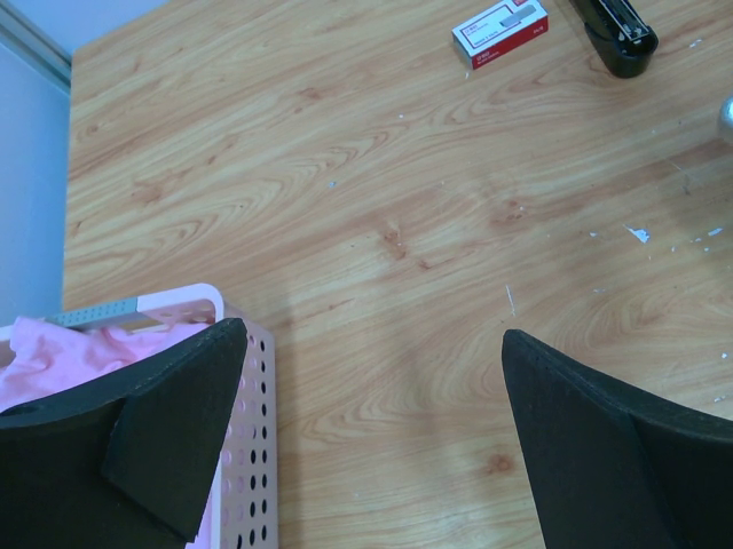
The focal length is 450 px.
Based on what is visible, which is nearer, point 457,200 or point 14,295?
point 457,200

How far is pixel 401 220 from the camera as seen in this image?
348 millimetres

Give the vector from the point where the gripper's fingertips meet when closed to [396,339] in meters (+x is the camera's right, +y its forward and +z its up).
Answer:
(0.017, 0.168, -0.024)

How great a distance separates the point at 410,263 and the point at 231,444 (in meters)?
0.171

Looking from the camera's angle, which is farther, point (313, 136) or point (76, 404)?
point (313, 136)

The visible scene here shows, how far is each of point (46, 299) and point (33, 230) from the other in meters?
0.077

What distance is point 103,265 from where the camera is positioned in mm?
426

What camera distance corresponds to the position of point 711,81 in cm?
31.2

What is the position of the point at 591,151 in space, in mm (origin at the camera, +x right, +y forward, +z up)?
(158, 321, 92)

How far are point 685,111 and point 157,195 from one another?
0.451 metres

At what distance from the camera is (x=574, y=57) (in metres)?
0.351

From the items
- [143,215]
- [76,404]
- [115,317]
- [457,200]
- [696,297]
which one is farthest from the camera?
[143,215]

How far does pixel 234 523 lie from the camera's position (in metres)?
0.242

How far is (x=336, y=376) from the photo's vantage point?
321mm

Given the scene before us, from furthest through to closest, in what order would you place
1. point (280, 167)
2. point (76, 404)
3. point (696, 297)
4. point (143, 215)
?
point (143, 215) > point (280, 167) > point (696, 297) > point (76, 404)

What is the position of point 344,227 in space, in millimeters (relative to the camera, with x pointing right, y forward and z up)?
(-24, 361, 42)

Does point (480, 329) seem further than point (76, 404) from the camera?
Yes

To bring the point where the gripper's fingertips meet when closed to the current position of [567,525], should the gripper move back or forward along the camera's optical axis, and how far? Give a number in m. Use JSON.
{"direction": "back", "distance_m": 0.052}

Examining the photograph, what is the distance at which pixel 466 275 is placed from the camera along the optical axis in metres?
0.318

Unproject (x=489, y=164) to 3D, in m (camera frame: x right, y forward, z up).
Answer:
(0.089, 0.342, 0.088)

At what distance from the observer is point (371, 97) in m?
0.398

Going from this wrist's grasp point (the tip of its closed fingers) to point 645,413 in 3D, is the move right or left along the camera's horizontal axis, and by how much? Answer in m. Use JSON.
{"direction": "right", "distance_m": 0.049}

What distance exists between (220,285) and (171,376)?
0.292 m

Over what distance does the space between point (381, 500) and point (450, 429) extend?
6.3 centimetres

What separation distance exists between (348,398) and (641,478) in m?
0.256

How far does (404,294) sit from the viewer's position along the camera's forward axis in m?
0.327

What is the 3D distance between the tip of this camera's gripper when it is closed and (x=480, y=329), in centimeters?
17.0
